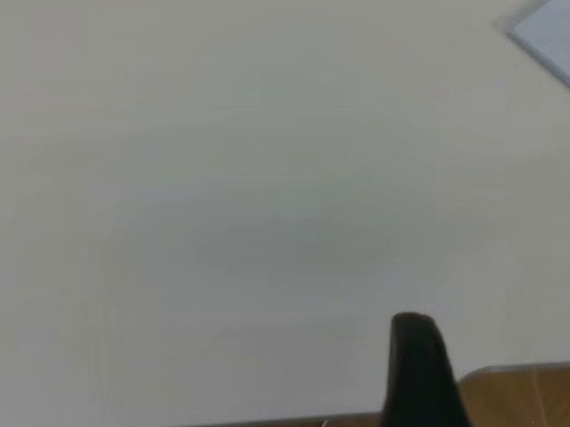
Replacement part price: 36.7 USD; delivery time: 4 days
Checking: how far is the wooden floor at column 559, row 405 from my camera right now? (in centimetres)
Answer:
124.0
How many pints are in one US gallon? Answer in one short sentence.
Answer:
There are 8 pints in one US gallon.
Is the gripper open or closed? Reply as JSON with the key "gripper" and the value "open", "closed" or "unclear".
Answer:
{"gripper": "unclear"}
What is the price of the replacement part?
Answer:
36.7 USD
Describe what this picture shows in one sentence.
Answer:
A smooth, pale, mostly bare surface fills the view, with a dark gripper finger and some brown wood at the bottom and the corner of a light grey object at the top right.
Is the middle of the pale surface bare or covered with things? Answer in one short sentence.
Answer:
The middle of the surface is bare.
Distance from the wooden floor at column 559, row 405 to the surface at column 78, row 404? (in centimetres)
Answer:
104.6
